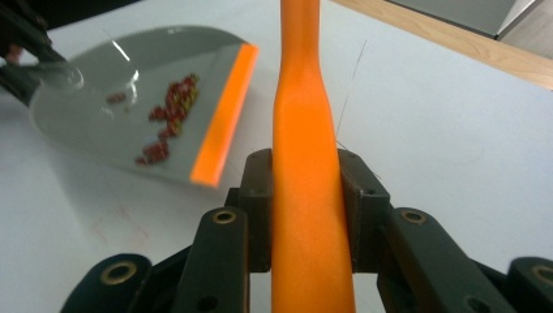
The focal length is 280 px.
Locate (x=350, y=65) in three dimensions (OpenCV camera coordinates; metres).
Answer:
(0.087, -0.106, 0.332)

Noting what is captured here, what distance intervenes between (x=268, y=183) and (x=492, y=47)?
447 millimetres

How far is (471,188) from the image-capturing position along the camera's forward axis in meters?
0.224

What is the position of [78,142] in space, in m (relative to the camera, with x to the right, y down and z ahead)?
(-0.145, -0.010, 0.207)

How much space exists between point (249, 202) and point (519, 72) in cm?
42.3

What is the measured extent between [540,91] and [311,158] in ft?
1.095

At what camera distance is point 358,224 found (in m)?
0.077

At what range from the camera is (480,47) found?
381 mm

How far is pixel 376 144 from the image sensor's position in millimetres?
257

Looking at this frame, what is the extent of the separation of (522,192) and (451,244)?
0.729 feet

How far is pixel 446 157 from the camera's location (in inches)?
9.59

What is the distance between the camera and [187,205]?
0.226 metres

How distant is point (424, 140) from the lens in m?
0.257

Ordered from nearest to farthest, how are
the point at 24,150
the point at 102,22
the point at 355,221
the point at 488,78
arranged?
the point at 355,221 → the point at 24,150 → the point at 488,78 → the point at 102,22

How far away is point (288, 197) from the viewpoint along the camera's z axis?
85 millimetres

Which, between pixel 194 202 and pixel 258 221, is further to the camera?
pixel 194 202

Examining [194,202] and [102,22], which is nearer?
[194,202]

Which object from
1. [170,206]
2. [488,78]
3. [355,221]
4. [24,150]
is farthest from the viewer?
[488,78]

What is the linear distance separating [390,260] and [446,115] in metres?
0.254

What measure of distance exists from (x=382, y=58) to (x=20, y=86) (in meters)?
0.354

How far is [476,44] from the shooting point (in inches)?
15.18

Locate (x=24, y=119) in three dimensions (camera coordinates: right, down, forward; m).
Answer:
(-0.264, -0.039, 0.295)

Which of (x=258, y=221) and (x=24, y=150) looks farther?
(x=24, y=150)
